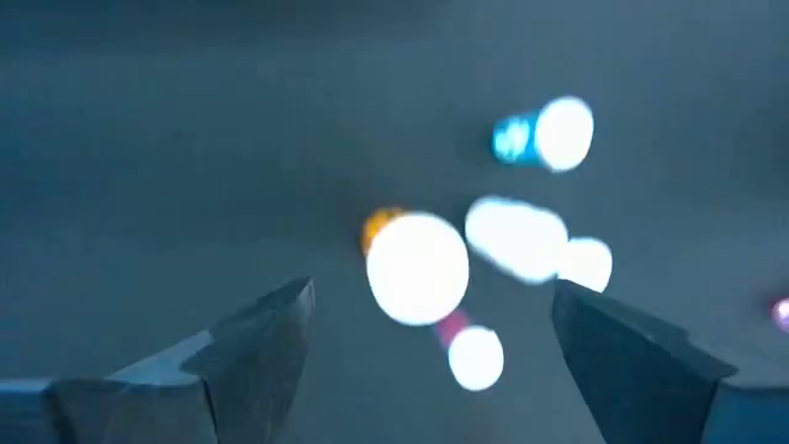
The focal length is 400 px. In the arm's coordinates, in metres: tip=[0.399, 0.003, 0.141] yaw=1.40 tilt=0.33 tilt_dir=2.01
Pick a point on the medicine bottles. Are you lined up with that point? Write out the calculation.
Medicine bottles: at (419, 268)
Spot straight below the gripper: (377, 243)
Offset right in the picture: about 0.019 m
Offset up in the picture: about -0.012 m
Picture right, in the arm's axes = (cos(yaw), sin(yaw)) = (cos(1.40), sin(1.40)) = (0.170, 0.985)
Picture up, in the arm's axes = (-sin(yaw), cos(yaw)) = (-0.985, 0.170)
Move = offset right * picture right + offset up * picture up = 0.019 * (0.170, 0.985) + (-0.012) * (-0.985, 0.170) = (0.015, 0.017) m
Goal = tip + move = (0.399, 0.003) + (0.015, 0.017) = (0.414, 0.020) m
Distance to move = sqrt(0.015^2 + 0.017^2) = 0.023 m
Lined up (within 0.02 m)? 0.023 >= 0.02, so no
